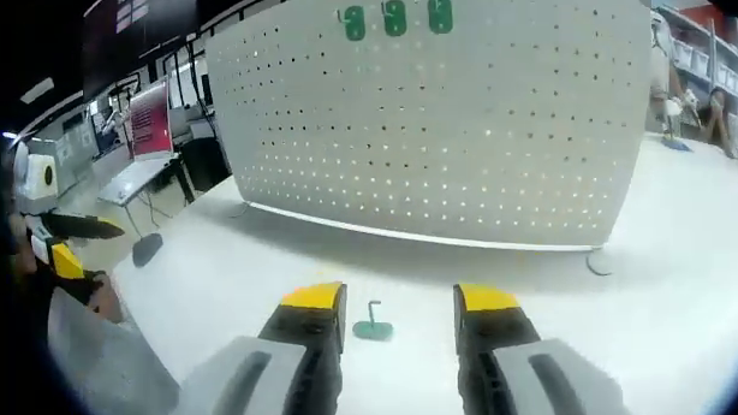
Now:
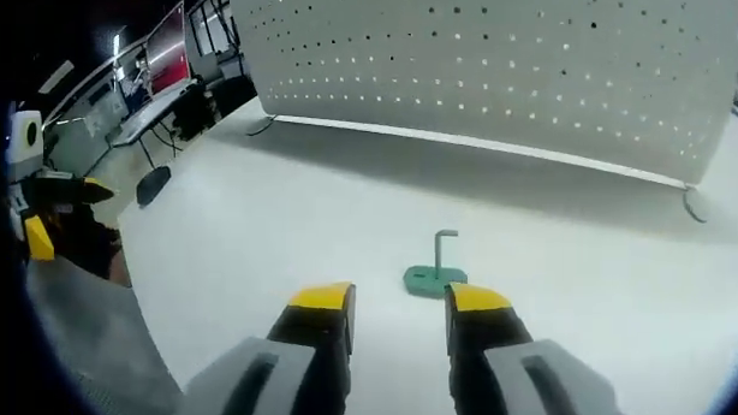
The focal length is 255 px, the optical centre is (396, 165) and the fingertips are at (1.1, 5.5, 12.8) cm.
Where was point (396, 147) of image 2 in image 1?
[352, 236]
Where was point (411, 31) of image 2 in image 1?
[369, 143]
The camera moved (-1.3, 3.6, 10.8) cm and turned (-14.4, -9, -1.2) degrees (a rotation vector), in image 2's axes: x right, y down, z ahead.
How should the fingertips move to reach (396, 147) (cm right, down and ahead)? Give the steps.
Match in image 1: (352, 236)
Lens distortion: too large to triangulate
Depth ≈ 30.6 cm
Right of the camera = (x - centre x) * depth / focal length = (396 - 396) * 30.6 / 255 = 0.0 cm
Down from the camera = (y - centre y) * depth / focal length = (147 - 165) * 30.6 / 255 = -2.2 cm
Offset = (right, down, depth) - fingertips = (0.0, -2.2, 30.6) - (1.1, 5.5, 12.8) = (-1.1, -7.7, 17.8) cm
Would the fingertips close on that exact spot? no
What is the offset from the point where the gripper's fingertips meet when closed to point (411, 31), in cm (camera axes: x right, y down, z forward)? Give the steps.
Match in image 1: (369, 143)
Lens distortion: too large to triangulate
Depth ≈ 23.3 cm
Right of the camera ≈ 1.5 cm
Down from the camera ≈ -13.6 cm
Offset = (right, down, depth) - fingertips = (1.5, -13.6, 23.3) - (1.1, 5.5, 12.8) = (0.4, -19.1, 10.5) cm
Would the fingertips close on that exact spot? no
